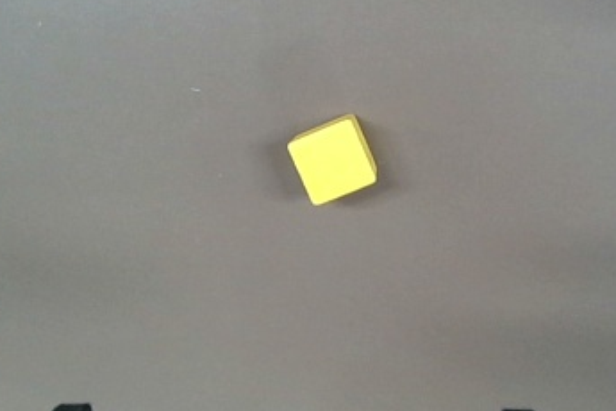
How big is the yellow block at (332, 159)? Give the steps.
Actual size ≈ 5.1 cm
Opposite edges: (300, 173), (366, 146)
Size in the image = √((366 - 300)² + (173 - 146)²) = 71 px
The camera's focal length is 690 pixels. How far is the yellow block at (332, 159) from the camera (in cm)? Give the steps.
Distance from the camera = focal length · actual size / size in the image = 690 · 5.1 / 71 = 49.6 cm
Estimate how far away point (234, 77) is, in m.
0.532
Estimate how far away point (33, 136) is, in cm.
55.0
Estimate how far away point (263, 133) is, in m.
0.540
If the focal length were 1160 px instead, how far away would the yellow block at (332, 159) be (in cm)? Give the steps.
Distance from the camera = focal length · actual size / size in the image = 1160 · 5.1 / 71 = 83.3 cm
